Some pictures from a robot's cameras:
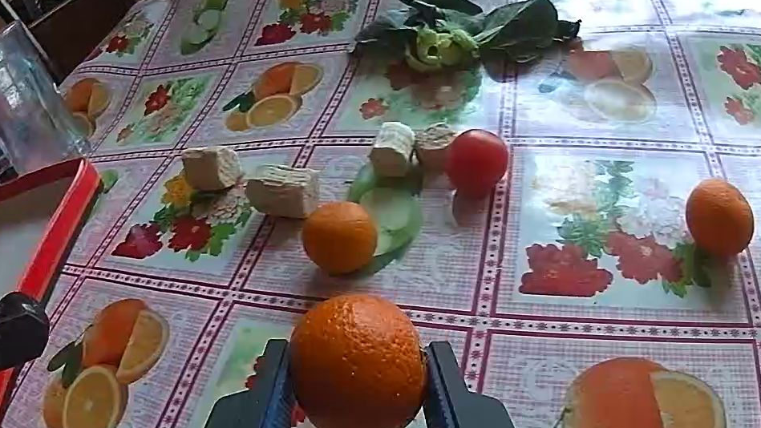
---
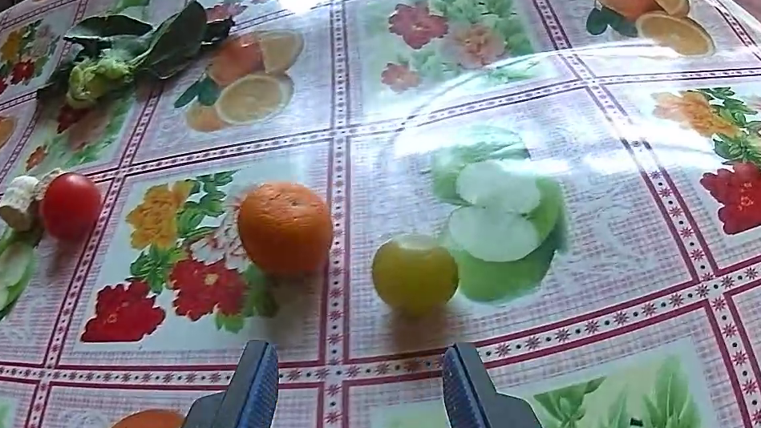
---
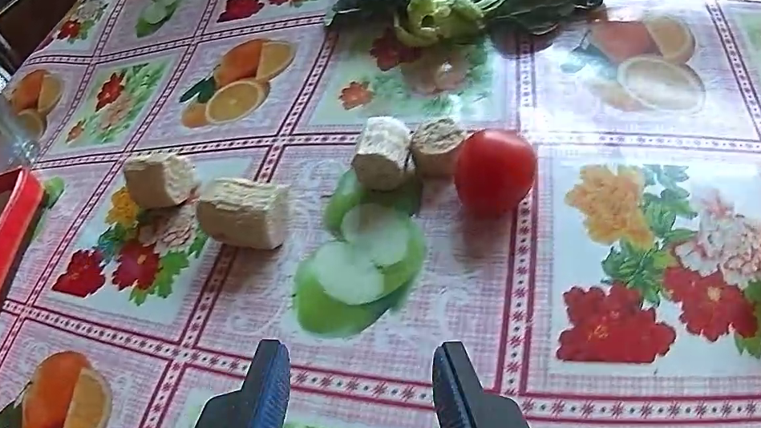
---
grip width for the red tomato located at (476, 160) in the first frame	3.1 centimeters.
